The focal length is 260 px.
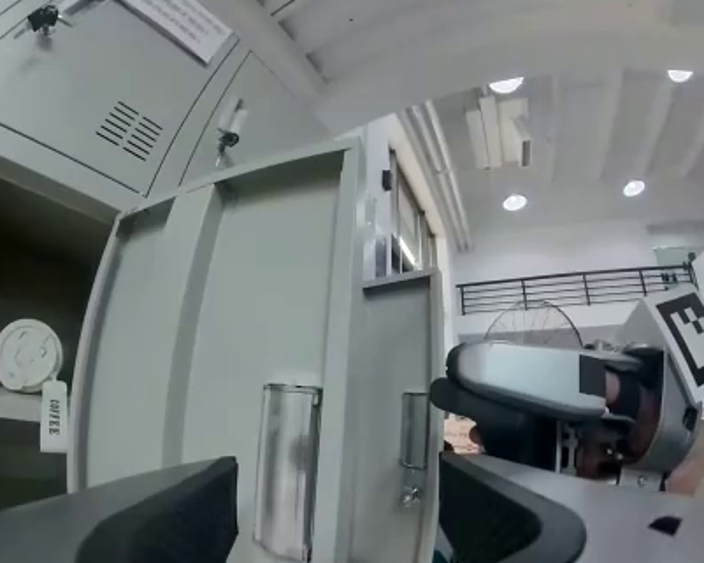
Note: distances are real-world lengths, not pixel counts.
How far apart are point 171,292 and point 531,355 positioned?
218 millimetres

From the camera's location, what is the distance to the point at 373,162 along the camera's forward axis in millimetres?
2287

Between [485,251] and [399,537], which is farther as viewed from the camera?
[485,251]

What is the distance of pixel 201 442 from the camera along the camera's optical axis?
0.122m

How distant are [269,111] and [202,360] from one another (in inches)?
19.90

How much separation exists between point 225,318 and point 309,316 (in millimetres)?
58

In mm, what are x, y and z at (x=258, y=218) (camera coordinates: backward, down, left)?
(-175, -44, 62)

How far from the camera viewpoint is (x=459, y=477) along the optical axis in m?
0.065

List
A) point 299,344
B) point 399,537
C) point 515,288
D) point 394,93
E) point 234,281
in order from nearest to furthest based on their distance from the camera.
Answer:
point 299,344, point 234,281, point 399,537, point 394,93, point 515,288

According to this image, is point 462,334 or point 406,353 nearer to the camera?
point 406,353

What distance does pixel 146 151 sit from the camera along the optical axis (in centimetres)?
25.8

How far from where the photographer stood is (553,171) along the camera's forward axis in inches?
177.14

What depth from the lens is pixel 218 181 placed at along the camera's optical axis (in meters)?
0.190

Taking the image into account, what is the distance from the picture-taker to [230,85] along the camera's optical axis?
390mm

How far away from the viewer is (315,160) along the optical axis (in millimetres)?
172

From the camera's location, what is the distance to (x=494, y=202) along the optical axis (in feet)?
18.324

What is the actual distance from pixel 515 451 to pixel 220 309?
21.7cm

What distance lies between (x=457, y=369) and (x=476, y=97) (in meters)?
5.053

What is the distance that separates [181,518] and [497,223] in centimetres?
729.3

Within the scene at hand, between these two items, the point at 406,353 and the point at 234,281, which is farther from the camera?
the point at 406,353

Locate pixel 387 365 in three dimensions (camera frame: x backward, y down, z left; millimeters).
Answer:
(-326, 107, -46)

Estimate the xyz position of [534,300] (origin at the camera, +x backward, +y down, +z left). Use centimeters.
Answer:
(-535.1, 32.0, -408.6)

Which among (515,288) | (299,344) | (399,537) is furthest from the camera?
(515,288)
